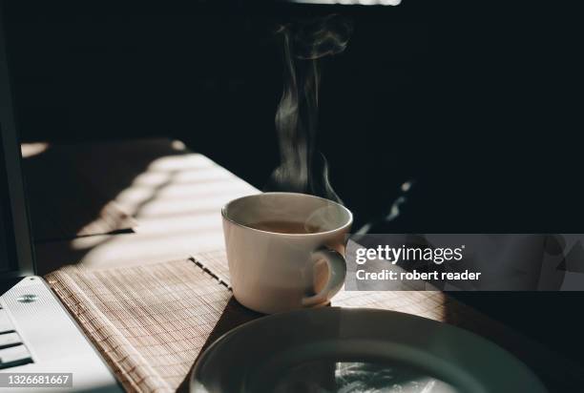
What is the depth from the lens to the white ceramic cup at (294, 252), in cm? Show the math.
Edge pixels: (222, 223), (352, 223)
True size parallel to the image plane ≈ 10.0 cm
Size in the image = 352 - 222 = 130 px
Focal length ≈ 570 px
Distance = focal length · true size / size in the image = 570 · 10.0 / 130 = 43.8 cm
